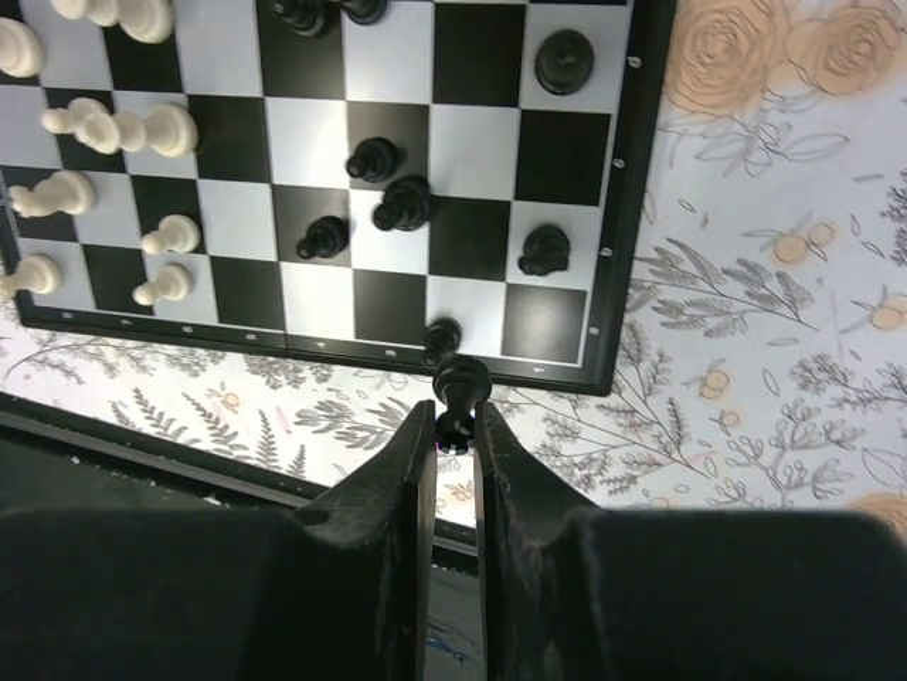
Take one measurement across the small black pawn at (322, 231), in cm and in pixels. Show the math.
Actual size ≈ 1.6 cm
Opposite edges: (322, 217), (322, 257)
Size in pixels = 257 − 217 = 40 px
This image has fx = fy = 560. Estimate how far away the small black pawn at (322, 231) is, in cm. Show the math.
Distance from the camera = focal length × actual size ÷ size in pixels = 560 × 1.6 ÷ 40 = 22.4 cm
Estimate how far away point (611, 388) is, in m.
0.229
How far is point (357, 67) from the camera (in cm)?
19.6
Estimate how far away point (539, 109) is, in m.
0.191
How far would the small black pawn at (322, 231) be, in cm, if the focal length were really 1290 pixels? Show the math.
Distance from the camera = focal length × actual size ÷ size in pixels = 1290 × 1.6 ÷ 40 = 51.6 cm
